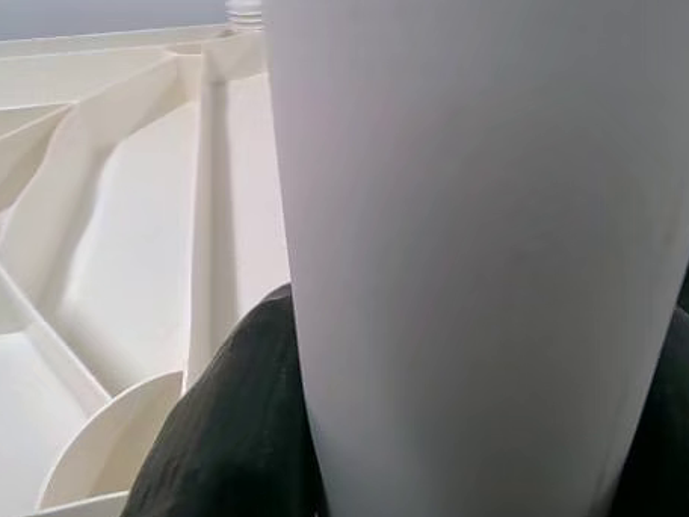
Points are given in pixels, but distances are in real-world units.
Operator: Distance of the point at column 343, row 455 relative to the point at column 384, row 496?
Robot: 0.006 meters
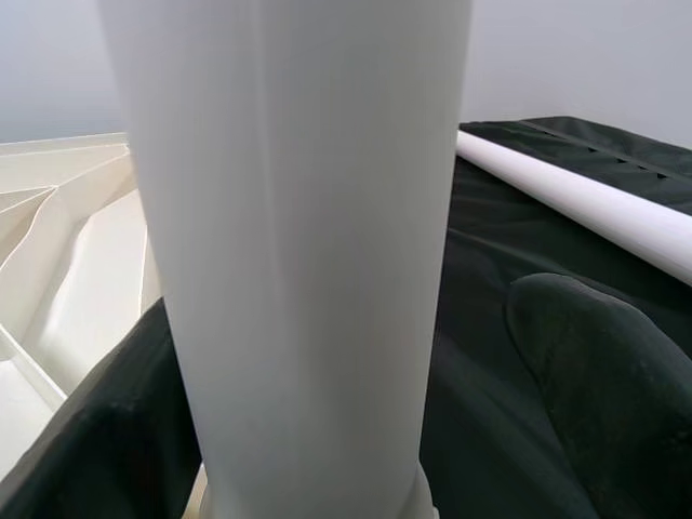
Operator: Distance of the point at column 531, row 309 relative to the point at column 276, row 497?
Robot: 0.057 meters
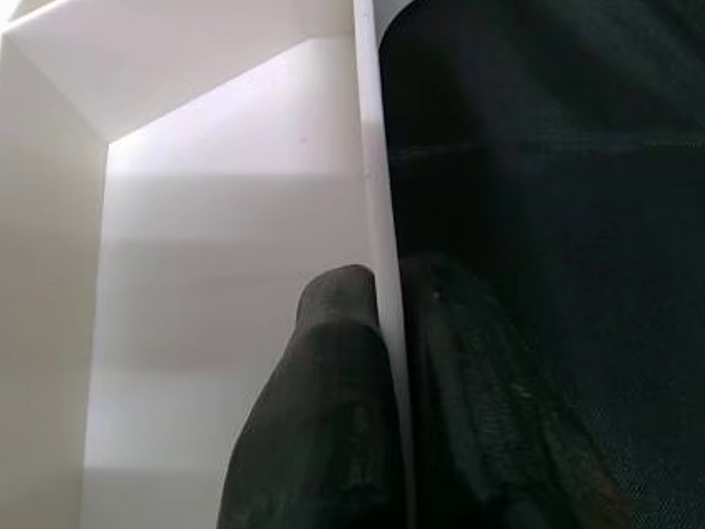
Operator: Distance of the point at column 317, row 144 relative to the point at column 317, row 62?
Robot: 0.020 meters
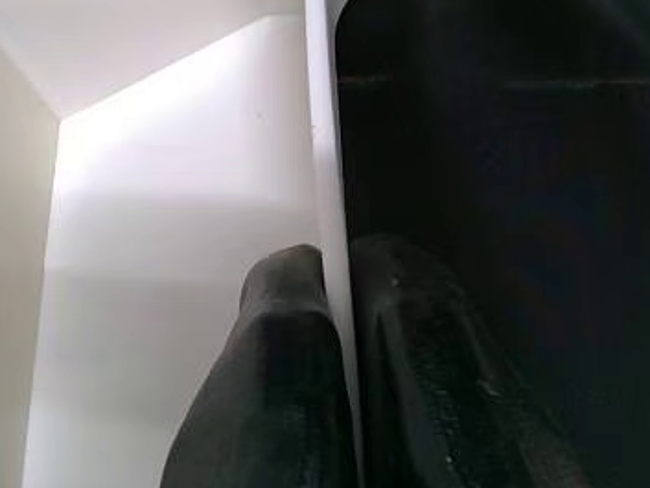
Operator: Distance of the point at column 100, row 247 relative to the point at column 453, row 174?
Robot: 0.068 meters
